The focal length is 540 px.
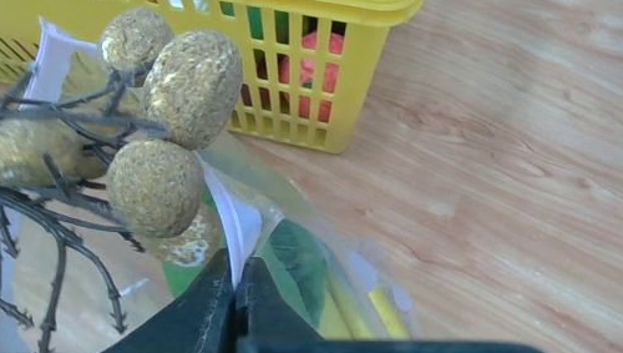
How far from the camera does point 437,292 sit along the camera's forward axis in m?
0.423

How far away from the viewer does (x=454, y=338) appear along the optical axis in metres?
0.409

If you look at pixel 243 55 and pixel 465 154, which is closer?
pixel 243 55

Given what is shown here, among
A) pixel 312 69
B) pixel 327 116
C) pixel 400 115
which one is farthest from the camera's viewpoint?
pixel 400 115

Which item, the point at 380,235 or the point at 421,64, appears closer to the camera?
the point at 380,235

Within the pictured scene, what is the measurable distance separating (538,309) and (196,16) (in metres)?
0.327

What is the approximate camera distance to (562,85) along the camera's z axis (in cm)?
49.6

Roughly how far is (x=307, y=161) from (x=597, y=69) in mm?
272

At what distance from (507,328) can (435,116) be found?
18.6cm

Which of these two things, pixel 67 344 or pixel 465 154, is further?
pixel 465 154

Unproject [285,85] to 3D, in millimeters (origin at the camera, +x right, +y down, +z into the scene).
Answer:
(-18, -60, 359)

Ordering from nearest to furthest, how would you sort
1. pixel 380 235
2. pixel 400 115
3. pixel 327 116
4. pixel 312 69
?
pixel 312 69 → pixel 327 116 → pixel 380 235 → pixel 400 115

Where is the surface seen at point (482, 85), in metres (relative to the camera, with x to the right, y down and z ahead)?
(0.151, -0.080, 0.497)

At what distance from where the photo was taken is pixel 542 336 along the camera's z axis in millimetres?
410

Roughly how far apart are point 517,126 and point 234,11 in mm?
289

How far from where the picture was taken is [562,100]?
0.490m

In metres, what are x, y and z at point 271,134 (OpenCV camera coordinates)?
(-0.035, -0.035, 0.454)

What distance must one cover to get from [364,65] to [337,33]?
0.026 metres

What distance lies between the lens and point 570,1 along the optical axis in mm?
532

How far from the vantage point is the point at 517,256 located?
43.5 centimetres

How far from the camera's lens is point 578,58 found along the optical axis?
1.663ft

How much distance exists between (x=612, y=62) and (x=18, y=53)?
51.1 cm

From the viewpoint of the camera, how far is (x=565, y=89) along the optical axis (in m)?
0.494
